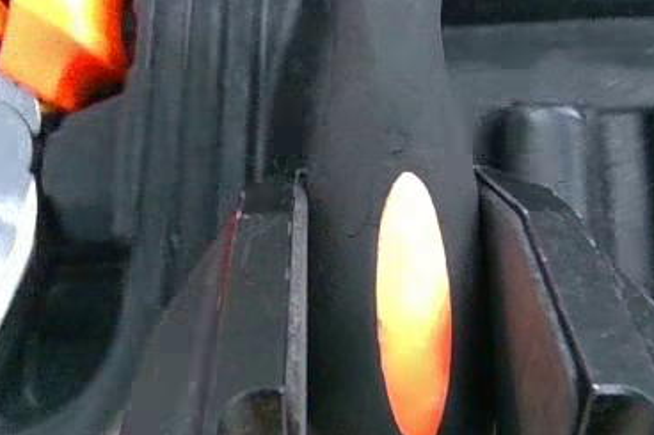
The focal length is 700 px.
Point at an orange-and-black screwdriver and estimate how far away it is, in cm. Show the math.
Pixel: (391, 260)
Opposite edges: (311, 146), (470, 146)
Span in the image = 470 - 311 = 159 px
Physical span ≈ 1.9 cm
Distance from the camera = focal length * physical span / span in the image = 700 * 1.9 / 159 = 8.4 cm
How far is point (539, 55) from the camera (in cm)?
11.3
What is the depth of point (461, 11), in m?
0.114
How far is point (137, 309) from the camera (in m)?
0.095
